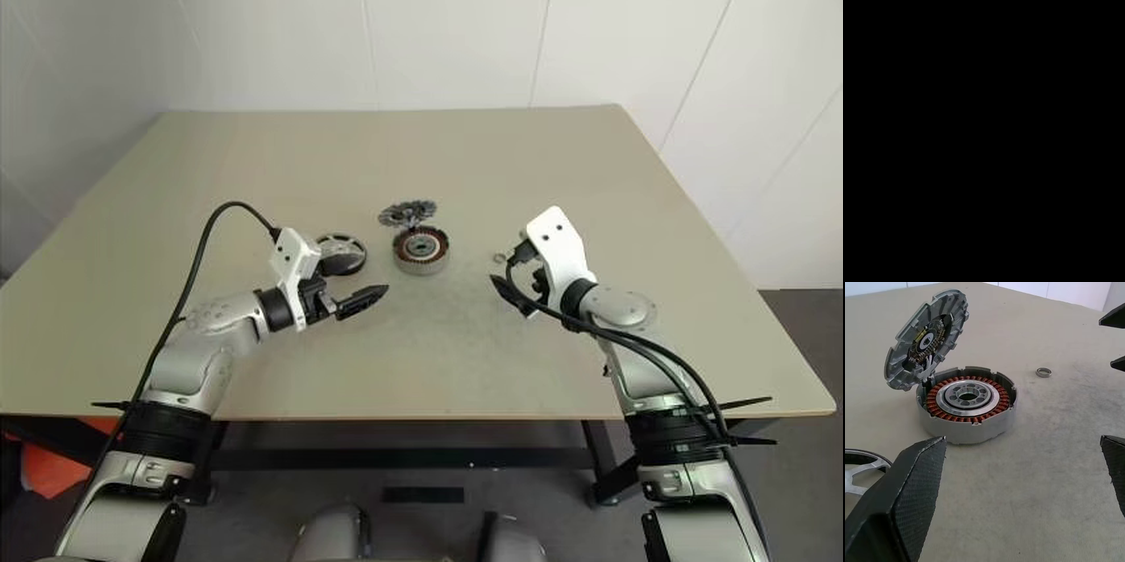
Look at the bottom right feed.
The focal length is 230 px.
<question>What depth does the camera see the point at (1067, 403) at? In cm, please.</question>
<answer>I'd estimate 22.1 centimeters.</answer>
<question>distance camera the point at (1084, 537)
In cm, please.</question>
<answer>About 11.8 centimeters.</answer>
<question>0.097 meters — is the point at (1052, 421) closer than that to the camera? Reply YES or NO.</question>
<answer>NO</answer>
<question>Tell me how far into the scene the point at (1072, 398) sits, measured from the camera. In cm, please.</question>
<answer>That's 22.8 centimeters.</answer>
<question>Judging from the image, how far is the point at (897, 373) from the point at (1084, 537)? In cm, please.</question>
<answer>~14.0 centimeters</answer>
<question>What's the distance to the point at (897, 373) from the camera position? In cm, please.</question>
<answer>The camera is 13.8 centimeters from the point at (897, 373).</answer>
